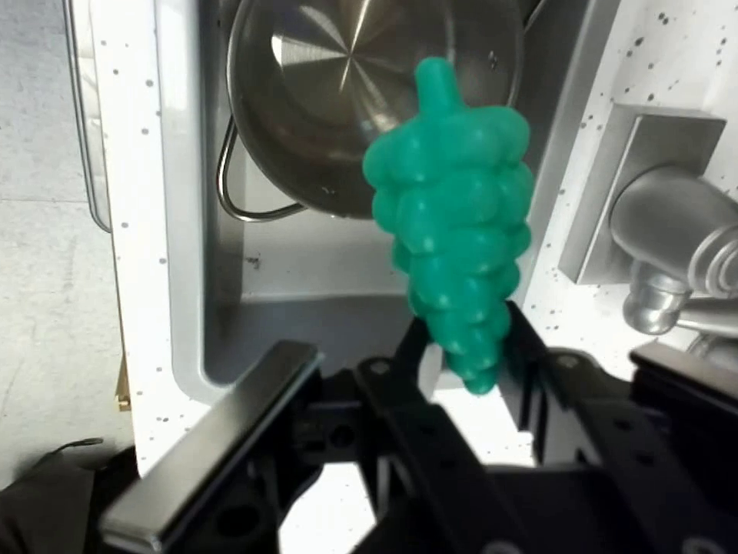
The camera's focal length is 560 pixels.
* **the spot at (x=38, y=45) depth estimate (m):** 0.685
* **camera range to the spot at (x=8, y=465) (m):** 0.996
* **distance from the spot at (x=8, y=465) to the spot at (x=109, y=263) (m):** 0.454
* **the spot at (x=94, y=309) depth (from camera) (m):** 0.882
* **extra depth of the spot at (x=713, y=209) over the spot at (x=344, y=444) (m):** 0.118
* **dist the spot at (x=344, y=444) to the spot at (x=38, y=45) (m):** 0.757
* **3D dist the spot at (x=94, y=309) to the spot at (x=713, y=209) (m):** 0.865
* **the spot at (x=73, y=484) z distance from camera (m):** 0.961
